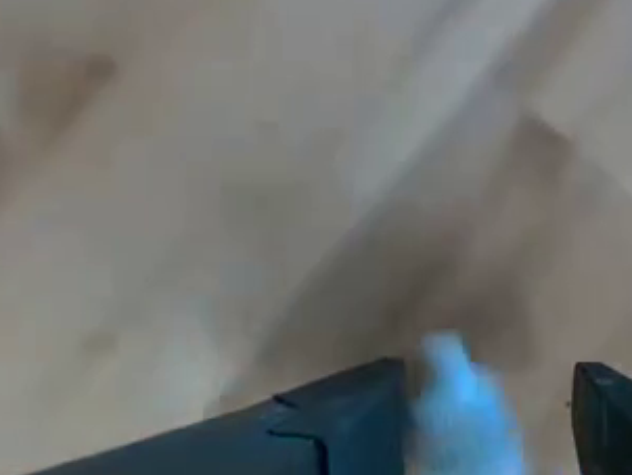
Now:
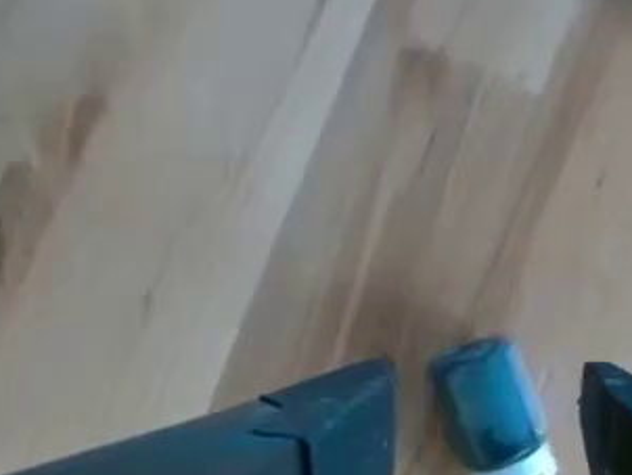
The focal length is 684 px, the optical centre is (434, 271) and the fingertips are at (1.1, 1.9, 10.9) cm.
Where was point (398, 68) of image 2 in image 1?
[515, 136]
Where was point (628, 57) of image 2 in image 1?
out of view
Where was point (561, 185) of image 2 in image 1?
out of view
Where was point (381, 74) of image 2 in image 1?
[492, 137]
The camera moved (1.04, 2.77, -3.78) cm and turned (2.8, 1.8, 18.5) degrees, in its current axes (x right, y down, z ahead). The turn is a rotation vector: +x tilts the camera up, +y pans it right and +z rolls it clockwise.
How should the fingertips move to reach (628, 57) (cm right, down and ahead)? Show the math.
In image 1: out of view, so can't triangulate
Depth ≈ 16.5 cm
Right of the camera = (x − centre x) × depth ÷ focal length = (628 − 434) × 16.5 ÷ 684 = 4.7 cm
Down from the camera = (y − centre y) × depth ÷ focal length = (57 − 271) × 16.5 ÷ 684 = -5.2 cm
From the fingertips = (right, down, depth) − fingertips = (4.7, -5.2, 16.5) − (1.1, 1.9, 10.9) = (3.6, -7.1, 5.6) cm
Between the fingers? no
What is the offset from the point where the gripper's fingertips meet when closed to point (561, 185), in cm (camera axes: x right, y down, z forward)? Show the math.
In image 1: out of view, so can't triangulate
Depth ≈ 15.9 cm
Right of the camera = (x − centre x) × depth ÷ focal length = (561 − 434) × 15.9 ÷ 684 = 3.0 cm
Down from the camera = (y − centre y) × depth ÷ focal length = (185 − 271) × 15.9 ÷ 684 = -2.0 cm
From the fingertips = (right, down, depth) − fingertips = (3.0, -2.0, 15.9) − (1.1, 1.9, 10.9) = (1.9, -3.9, 5.0) cm
Between the fingers? no
